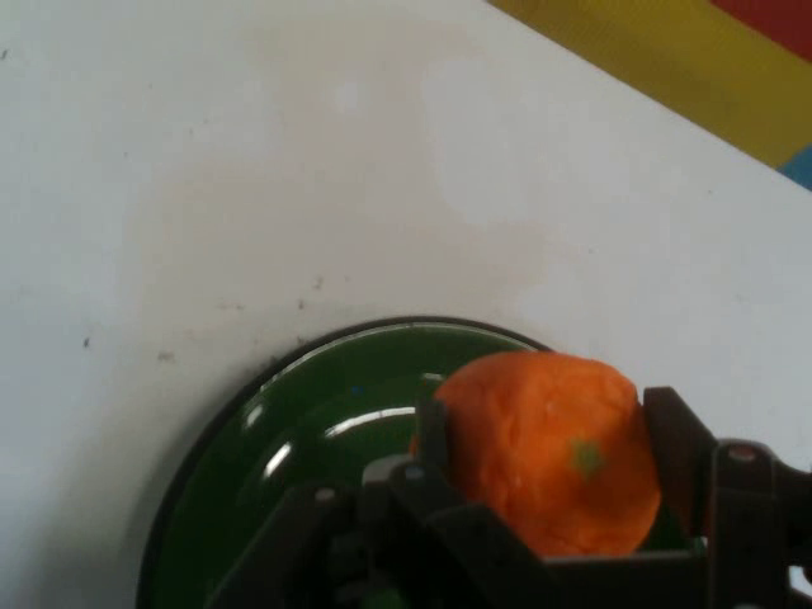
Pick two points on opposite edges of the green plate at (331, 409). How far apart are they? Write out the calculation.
Real span: about 15.6 cm
Edges: (145, 556), (457, 320)
Span in the image = sqrt((457 - 145)^2 + (556 - 320)^2) = 391 px
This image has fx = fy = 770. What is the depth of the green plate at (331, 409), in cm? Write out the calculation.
Distance = focal length * real span / span in the image = 770 * 15.6 / 391 = 30.7 cm
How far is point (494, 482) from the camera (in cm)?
15.8
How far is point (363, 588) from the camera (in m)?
0.129
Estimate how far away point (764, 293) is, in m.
0.434
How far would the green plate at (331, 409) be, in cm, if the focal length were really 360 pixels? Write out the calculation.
Distance = focal length * real span / span in the image = 360 * 15.6 / 391 = 14.4 cm
